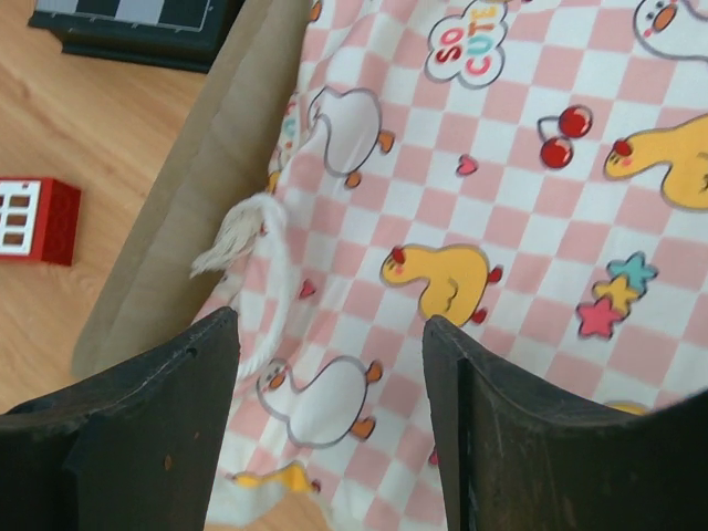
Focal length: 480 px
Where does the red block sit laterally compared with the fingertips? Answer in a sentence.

It comes to 0.249 m to the left.

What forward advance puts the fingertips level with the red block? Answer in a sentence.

That'd be 0.167 m.

